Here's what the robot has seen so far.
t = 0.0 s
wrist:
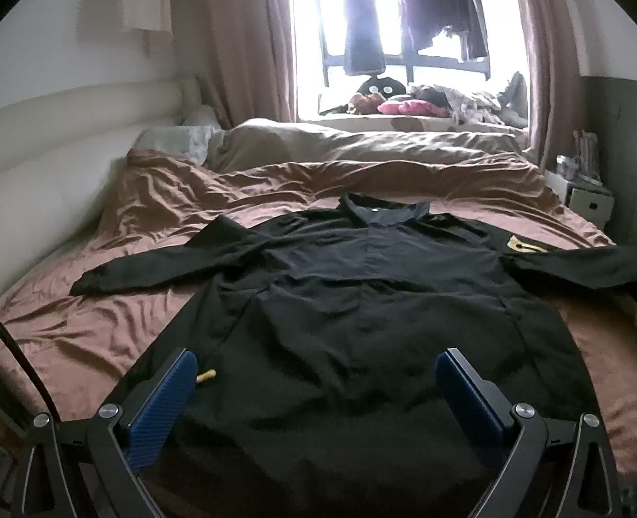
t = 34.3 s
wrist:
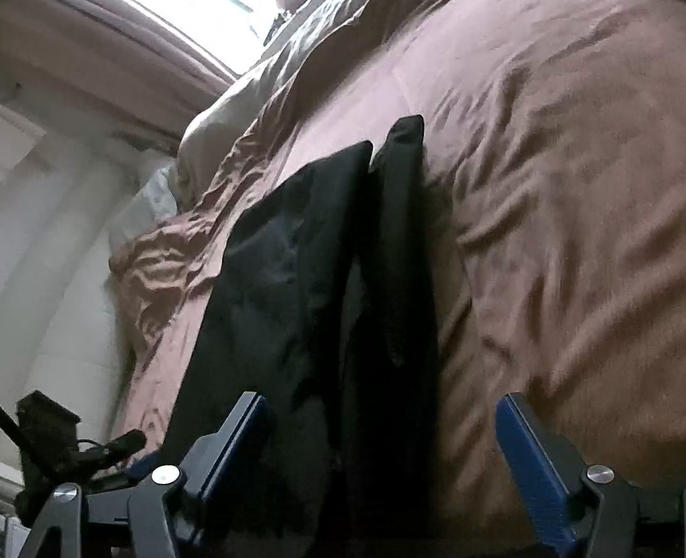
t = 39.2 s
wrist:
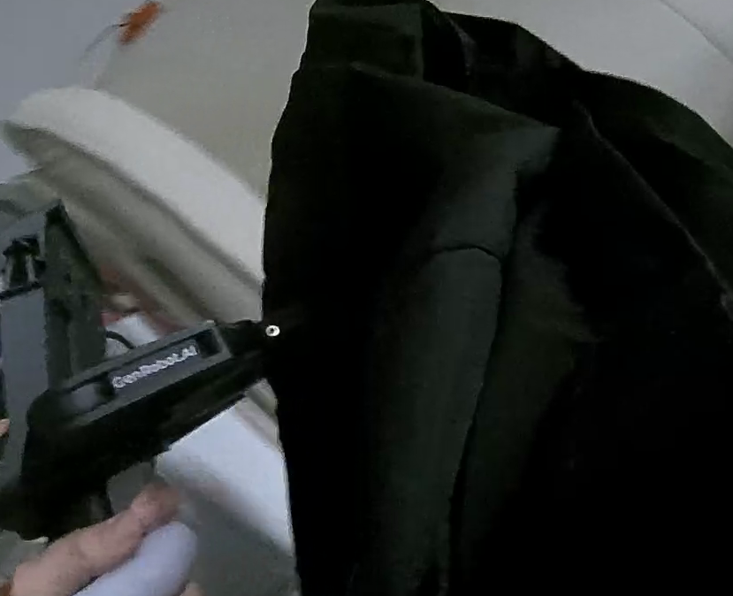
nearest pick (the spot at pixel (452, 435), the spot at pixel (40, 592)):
spot at pixel (452, 435)
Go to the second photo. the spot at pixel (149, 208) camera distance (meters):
1.422
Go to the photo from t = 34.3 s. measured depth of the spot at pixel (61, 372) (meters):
1.102
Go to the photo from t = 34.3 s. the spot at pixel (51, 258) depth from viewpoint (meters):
1.308
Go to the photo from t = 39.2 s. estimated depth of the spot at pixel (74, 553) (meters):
0.165
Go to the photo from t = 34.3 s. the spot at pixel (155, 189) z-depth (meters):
1.456
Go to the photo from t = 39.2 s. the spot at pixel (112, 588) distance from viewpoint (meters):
0.163
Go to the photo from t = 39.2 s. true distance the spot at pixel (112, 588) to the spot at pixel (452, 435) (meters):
0.152
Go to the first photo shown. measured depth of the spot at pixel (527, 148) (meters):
1.419
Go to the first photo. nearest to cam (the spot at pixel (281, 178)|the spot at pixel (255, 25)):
spot at pixel (281, 178)
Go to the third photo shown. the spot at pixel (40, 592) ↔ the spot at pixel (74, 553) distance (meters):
0.024
